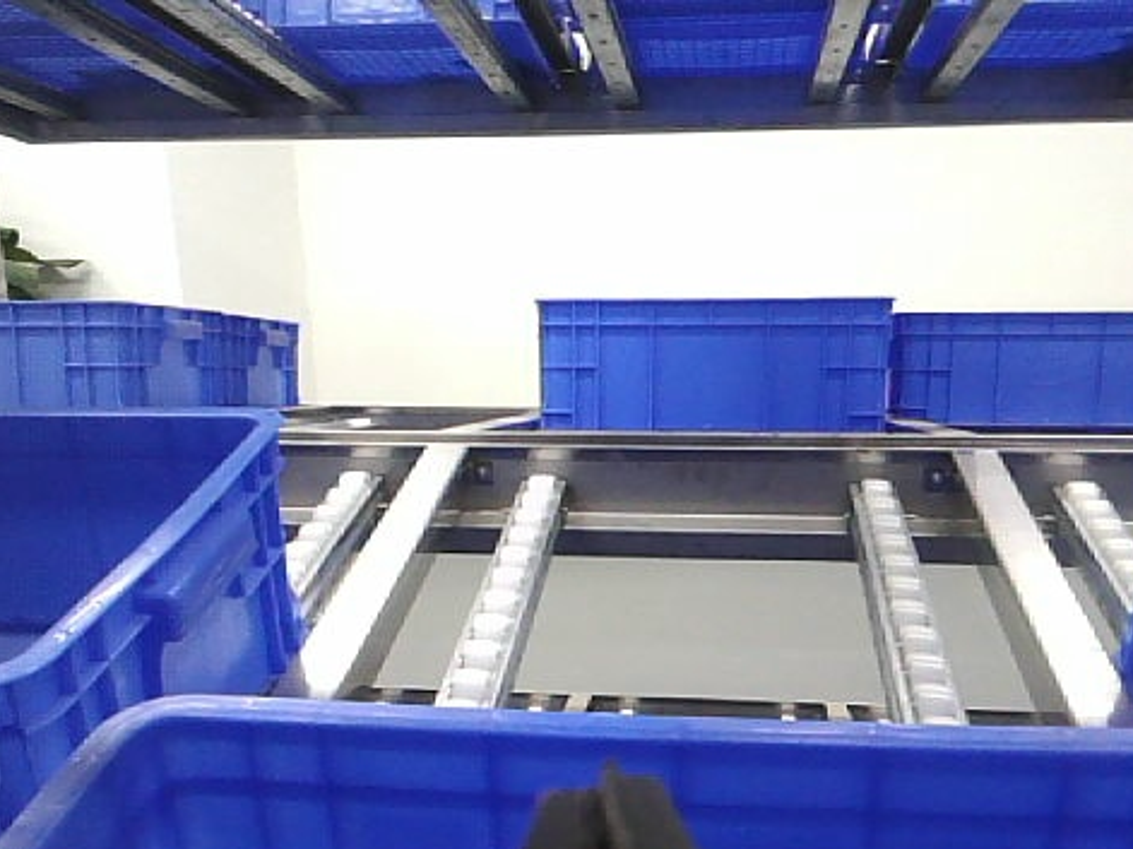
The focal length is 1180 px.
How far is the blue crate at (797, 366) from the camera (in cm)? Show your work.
Real span ≈ 41.9 cm
Edge pixels: (542, 364), (886, 364)
Apparent span = 886 - 542 = 344 px
Distance = focal length × real span / apparent span = 1180 × 41.9 / 344 = 143.7 cm
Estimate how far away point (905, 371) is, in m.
1.771
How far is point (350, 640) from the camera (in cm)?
80.1
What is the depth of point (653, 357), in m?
1.459
